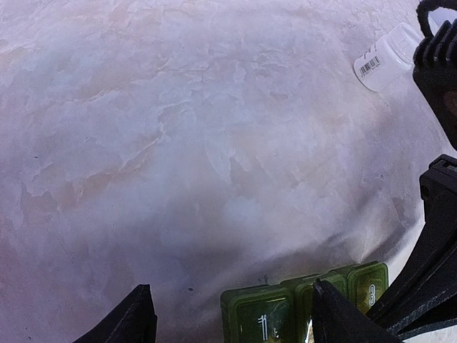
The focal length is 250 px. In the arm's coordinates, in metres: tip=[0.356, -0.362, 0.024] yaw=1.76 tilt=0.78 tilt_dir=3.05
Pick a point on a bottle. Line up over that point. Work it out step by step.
Bottle: pixel (388, 60)
Going straight down, the gripper lands at: (232, 296)
Error right in the image ≈ 0.116 m
Error up in the image ≈ 0.138 m
Image right, in the arm's axes = (cos(yaw), sin(yaw)) = (cos(1.76), sin(1.76)) = (-0.188, 0.982)
Image up, in the arm's axes = (-sin(yaw), cos(yaw)) = (-0.982, -0.188)
Move = error right * image right + error up * image up = 0.116 * (-0.188, 0.982) + 0.138 * (-0.982, -0.188) = (-0.157, 0.088) m
Goal = tip + move = (0.356, -0.362) + (-0.157, 0.088) = (0.199, -0.274) m
Length of the move = sqrt((-0.157)^2 + 0.088^2) = 0.180 m
Lined up to begin with (within 0.02 m)? 0.180 >= 0.02, so no
